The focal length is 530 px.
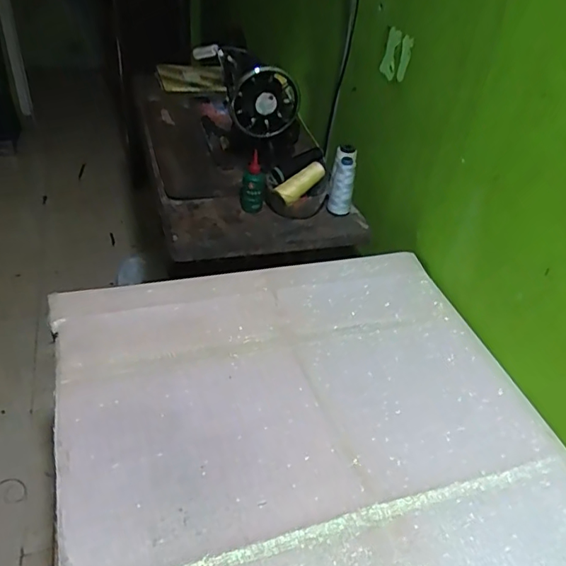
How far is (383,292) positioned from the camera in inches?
34.54

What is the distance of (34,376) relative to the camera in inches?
63.94

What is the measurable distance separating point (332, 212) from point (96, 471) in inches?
26.40

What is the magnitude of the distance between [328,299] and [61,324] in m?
0.41

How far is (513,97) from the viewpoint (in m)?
0.71

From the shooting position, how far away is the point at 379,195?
110.6cm

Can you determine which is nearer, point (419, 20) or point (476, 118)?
point (476, 118)

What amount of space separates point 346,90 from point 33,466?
1.25m

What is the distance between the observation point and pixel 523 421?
69.6cm

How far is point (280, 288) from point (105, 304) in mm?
273

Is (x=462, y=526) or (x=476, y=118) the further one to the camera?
(x=476, y=118)

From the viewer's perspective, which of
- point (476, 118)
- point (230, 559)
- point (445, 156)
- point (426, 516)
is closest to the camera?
point (230, 559)

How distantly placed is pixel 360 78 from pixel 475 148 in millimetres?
446

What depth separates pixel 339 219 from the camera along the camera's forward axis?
1063 mm

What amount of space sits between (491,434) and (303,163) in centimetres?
63.4

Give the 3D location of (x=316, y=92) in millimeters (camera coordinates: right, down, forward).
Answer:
(91, -515, 1421)

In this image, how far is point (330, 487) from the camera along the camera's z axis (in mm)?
597

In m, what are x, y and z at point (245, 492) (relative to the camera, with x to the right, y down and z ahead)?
(-0.041, 0.233, 0.585)

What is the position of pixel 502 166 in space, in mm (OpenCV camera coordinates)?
(319, -169, 763)

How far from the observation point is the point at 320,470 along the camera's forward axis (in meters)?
0.61

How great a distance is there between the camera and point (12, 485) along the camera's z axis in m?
1.36

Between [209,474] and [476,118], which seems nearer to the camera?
[209,474]

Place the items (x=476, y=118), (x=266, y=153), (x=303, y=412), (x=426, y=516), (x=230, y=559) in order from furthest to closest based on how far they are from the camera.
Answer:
1. (x=266, y=153)
2. (x=476, y=118)
3. (x=303, y=412)
4. (x=426, y=516)
5. (x=230, y=559)
